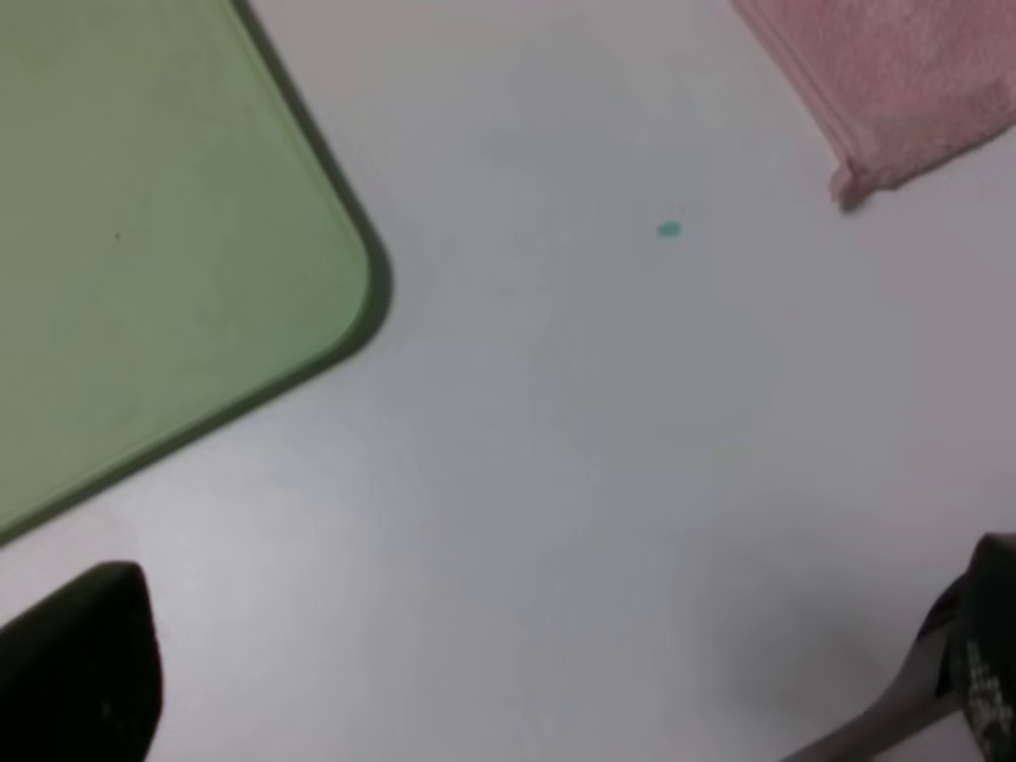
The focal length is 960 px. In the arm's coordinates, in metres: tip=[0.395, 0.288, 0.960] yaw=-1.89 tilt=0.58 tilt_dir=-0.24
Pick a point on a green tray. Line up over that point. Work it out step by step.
Green tray: pixel (192, 261)
Where the gripper would land: (556, 577)
Offset right in the picture ≈ -0.132 m
Offset up in the picture ≈ 0.116 m
Picture right, in the arm's axes = (cos(yaw), sin(yaw)) = (cos(-1.89), sin(-1.89)) = (-0.314, -0.949)
Picture up, in the arm's axes = (-sin(yaw), cos(yaw)) = (0.949, -0.314)
Move = offset right × picture right + offset up × picture up = -0.132 × (-0.314, -0.949) + 0.116 × (0.949, -0.314) = (0.152, 0.089) m
Goal = tip + move = (0.395, 0.288) + (0.152, 0.089) = (0.547, 0.377) m
Distance to move = √(0.152² + 0.089²) = 0.176 m
Already lined up (within 0.02 m)? 0.176 ≥ 0.02, so no
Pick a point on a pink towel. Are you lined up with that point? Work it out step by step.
Pink towel: pixel (905, 80)
Where the gripper would land: (556, 577)
Offset right in the picture ≈ 0.131 m
Offset up in the picture ≈ 0.178 m
Picture right, in the arm's axes = (cos(yaw), sin(yaw)) = (cos(-1.89), sin(-1.89)) = (-0.314, -0.949)
Picture up, in the arm's axes = (-sin(yaw), cos(yaw)) = (0.949, -0.314)
Move = offset right × picture right + offset up × picture up = 0.131 × (-0.314, -0.949) + 0.178 × (0.949, -0.314) = (0.128, -0.180) m
Goal = tip + move = (0.395, 0.288) + (0.128, -0.180) = (0.523, 0.108) m
Distance to move = √(0.128² + (-0.180)²) = 0.221 m
Lined up (within 0.02 m)? 0.221 ≥ 0.02, so no
